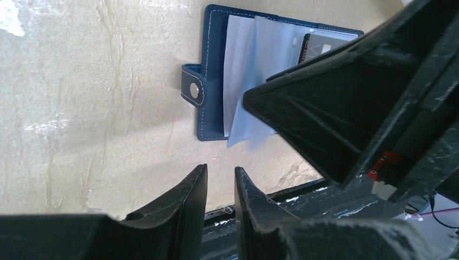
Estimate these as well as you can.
**Question:** How far is the fingertip position from the card holder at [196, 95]? [centimeters]
**Answer:** 5.2 cm

